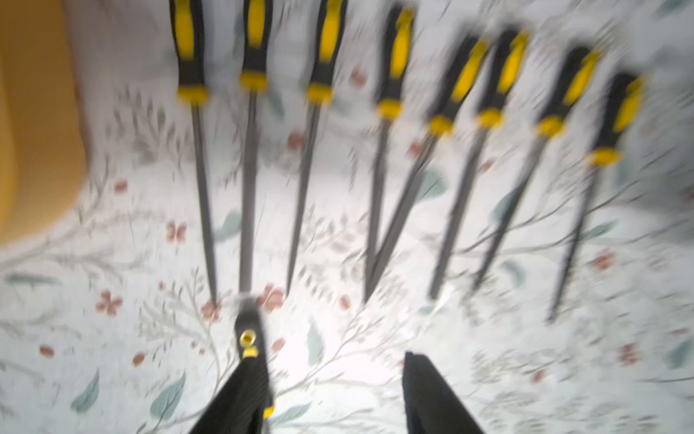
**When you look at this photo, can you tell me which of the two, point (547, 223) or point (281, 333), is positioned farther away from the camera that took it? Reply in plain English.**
Of point (547, 223) and point (281, 333), the one sitting further away is point (547, 223).

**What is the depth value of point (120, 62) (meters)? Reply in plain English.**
The depth of point (120, 62) is 0.160m.

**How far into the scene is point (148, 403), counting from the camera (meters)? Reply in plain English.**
Seen from the camera, point (148, 403) lies at a depth of 0.184m.

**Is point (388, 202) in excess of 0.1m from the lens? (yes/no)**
Yes.

